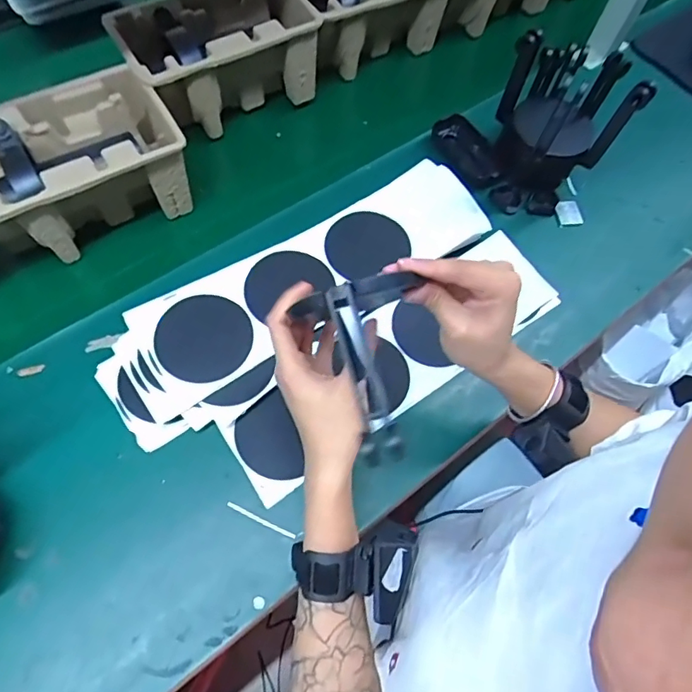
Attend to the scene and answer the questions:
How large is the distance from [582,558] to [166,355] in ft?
1.271

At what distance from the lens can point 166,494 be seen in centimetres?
46.7

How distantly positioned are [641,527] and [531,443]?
0.137 meters

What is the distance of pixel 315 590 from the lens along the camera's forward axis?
363 millimetres

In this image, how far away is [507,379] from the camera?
15.51 inches

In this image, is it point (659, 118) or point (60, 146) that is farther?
point (659, 118)

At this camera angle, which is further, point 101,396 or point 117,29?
point 117,29

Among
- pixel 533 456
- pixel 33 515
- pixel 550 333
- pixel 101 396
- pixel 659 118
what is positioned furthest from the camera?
pixel 659 118

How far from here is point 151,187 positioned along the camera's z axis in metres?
0.556

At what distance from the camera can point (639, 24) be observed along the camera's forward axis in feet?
2.718

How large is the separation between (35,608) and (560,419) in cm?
47.0

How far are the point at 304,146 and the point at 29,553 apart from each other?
58.7 centimetres

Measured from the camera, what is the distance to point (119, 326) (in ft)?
1.711

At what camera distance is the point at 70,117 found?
0.549 metres

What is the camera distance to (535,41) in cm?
56.1

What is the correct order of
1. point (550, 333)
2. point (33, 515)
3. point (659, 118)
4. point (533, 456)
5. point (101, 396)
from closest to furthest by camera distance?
point (533, 456) → point (33, 515) → point (101, 396) → point (550, 333) → point (659, 118)

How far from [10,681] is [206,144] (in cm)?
59.5

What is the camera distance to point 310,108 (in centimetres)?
70.1

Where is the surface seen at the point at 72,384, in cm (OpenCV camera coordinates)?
(-27.5, 3.9, 50.4)

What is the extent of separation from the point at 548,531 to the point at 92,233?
54.4 centimetres

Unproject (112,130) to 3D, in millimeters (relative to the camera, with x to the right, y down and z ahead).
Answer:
(-262, -242, 561)

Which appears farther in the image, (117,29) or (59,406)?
(117,29)

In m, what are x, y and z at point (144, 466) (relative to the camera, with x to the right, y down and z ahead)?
(-0.192, 0.115, 0.475)
